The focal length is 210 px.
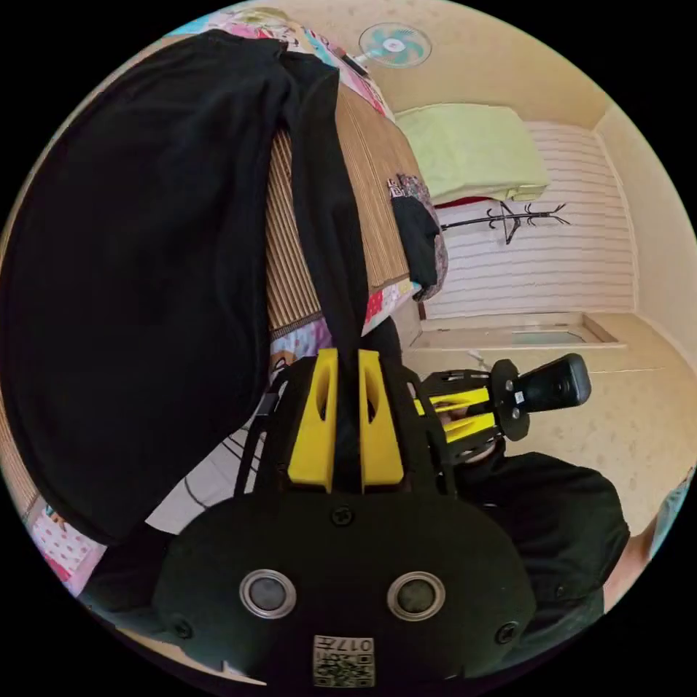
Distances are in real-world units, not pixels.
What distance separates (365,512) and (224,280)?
19.2 cm

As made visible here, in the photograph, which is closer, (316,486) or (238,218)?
(316,486)

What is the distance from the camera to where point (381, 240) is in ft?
1.418

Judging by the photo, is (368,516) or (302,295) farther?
(302,295)

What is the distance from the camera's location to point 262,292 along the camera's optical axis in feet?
0.581

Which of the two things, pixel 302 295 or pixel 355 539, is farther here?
pixel 302 295

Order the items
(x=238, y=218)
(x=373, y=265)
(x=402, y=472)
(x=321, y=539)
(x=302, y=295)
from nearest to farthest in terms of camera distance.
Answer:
(x=321, y=539) → (x=402, y=472) → (x=238, y=218) → (x=302, y=295) → (x=373, y=265)

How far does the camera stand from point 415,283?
1.909ft

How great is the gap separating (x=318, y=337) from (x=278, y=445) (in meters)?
0.185

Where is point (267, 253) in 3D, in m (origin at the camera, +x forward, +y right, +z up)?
(0.190, -0.082, 0.098)

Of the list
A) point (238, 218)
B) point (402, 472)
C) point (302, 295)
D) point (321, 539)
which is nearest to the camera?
point (321, 539)

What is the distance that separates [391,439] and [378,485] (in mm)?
18

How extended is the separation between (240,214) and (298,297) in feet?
0.351

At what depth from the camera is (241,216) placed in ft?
0.523

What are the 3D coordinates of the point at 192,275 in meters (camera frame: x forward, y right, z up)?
(0.139, -0.131, 0.062)

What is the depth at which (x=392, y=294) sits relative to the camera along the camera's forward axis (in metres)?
0.458

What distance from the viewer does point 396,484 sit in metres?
0.058

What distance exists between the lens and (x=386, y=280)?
43.6cm

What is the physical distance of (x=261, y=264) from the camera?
6.85 inches

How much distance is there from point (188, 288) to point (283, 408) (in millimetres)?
141

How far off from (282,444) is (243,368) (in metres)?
0.135

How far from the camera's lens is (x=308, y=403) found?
85 millimetres

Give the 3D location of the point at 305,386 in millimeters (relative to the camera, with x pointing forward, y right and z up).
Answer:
(94, -20, -18)
